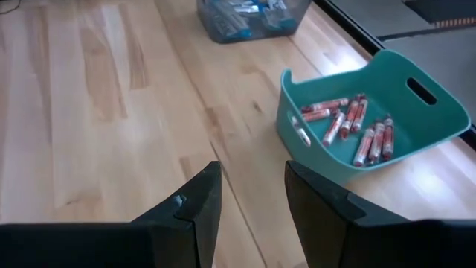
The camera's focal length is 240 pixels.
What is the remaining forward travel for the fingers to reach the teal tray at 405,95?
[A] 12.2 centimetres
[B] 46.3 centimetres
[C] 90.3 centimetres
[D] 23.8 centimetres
[D] 23.8 centimetres
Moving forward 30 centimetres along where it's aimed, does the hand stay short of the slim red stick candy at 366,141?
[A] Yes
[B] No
[B] No
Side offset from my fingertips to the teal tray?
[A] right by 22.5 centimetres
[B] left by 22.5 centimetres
[A] right by 22.5 centimetres
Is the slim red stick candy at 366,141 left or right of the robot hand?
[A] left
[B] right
[B] right
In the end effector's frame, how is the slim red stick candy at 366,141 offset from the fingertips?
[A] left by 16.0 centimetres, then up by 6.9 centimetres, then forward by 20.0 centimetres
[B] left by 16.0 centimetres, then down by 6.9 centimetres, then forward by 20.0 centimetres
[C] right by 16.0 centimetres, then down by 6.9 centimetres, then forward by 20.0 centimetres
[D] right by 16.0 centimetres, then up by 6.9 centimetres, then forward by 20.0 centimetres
[C] right by 16.0 centimetres, then down by 6.9 centimetres, then forward by 20.0 centimetres
